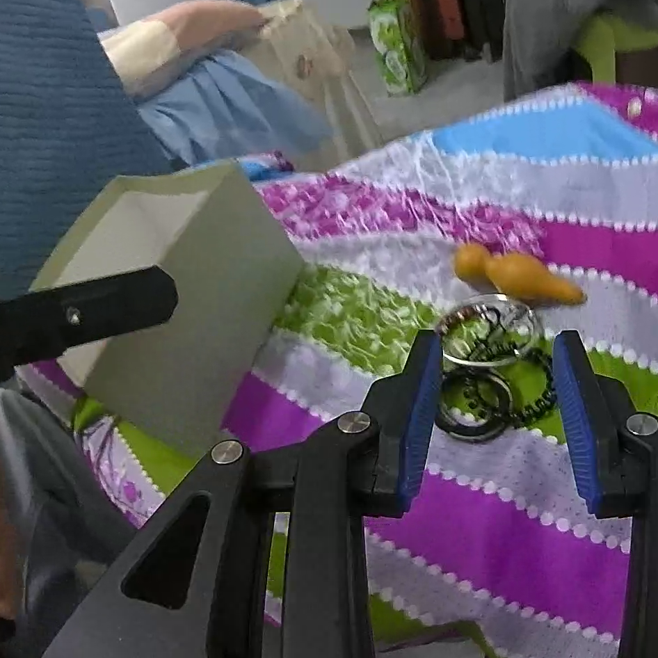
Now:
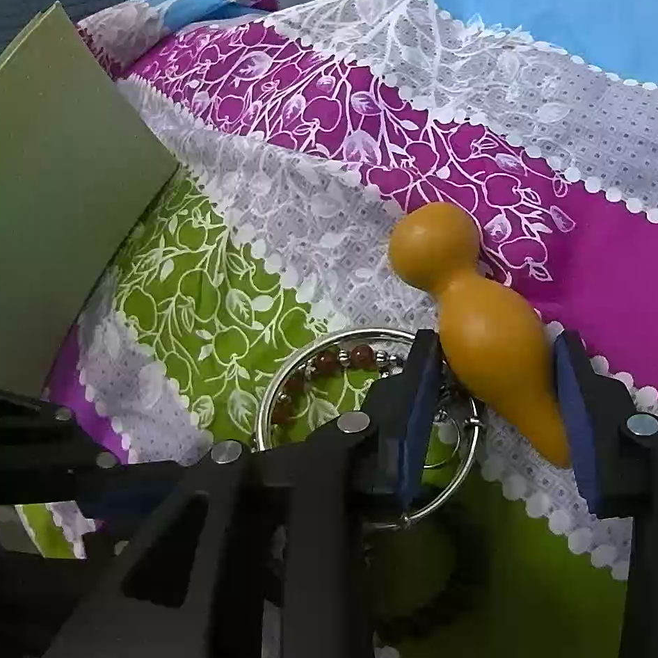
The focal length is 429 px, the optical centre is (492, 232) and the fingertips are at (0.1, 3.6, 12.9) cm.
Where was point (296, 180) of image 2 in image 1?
[406, 246]
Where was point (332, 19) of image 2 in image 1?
[379, 166]
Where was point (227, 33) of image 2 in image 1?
[310, 184]
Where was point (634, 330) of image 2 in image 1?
[588, 263]
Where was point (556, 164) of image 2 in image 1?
[528, 210]
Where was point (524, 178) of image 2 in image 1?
[516, 219]
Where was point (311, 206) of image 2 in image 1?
[418, 256]
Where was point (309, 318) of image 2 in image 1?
[433, 309]
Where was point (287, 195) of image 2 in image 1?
[402, 255]
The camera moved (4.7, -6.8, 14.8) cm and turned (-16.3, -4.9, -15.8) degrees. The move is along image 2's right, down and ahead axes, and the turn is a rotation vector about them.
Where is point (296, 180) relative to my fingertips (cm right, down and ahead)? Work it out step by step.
Same point in image 1: (406, 246)
Lens distortion: too large to triangulate
Estimated depth ~ 14.3 cm
Right of the camera ~ -7.1 cm
Down from the camera ~ -1.9 cm
From the fingertips = (right, down, depth) - fingertips = (-7.1, -1.9, 14.3) - (0.1, 3.6, 12.9) = (-7.2, -5.5, 1.4) cm
Would the fingertips close on that exact spot? no
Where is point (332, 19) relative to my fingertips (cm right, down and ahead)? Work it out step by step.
Same point in image 1: (379, 166)
Lens distortion: too large to triangulate
Estimated depth ~ 19.3 cm
Right of the camera ~ -8.4 cm
Down from the camera ~ -11.2 cm
From the fingertips = (right, down, depth) - fingertips = (-8.4, -11.2, 19.3) - (0.1, 3.6, 12.9) = (-8.5, -14.8, 6.4) cm
Would the fingertips close on that exact spot? no
